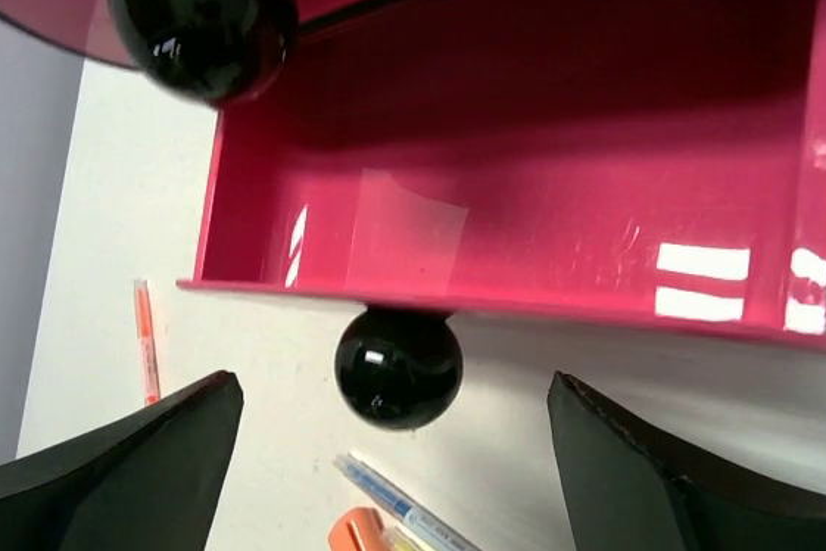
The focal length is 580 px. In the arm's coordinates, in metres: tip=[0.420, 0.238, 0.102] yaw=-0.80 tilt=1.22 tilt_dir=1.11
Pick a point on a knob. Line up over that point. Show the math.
Knob: at (396, 367)
Going straight down, the gripper lands at: (394, 388)
Error right in the picture ≈ 0.016 m
Error up in the picture ≈ 0.003 m
Picture right, in the arm's axes = (cos(yaw), sin(yaw)) = (cos(-0.80), sin(-0.80)) = (0.697, -0.717)
Picture up, in the arm's axes = (-sin(yaw), cos(yaw)) = (0.717, 0.697)
Move = error right · picture right + error up · picture up = 0.016 · (0.697, -0.717) + 0.003 · (0.717, 0.697) = (0.013, -0.009) m
Target = tip + move = (0.420, 0.238) + (0.013, -0.009) = (0.433, 0.229) m
Distance to move = √(0.013² + (-0.009)²) = 0.016 m
Lined up before moving (within 0.02 m)? 0.016 < 0.02, so yes
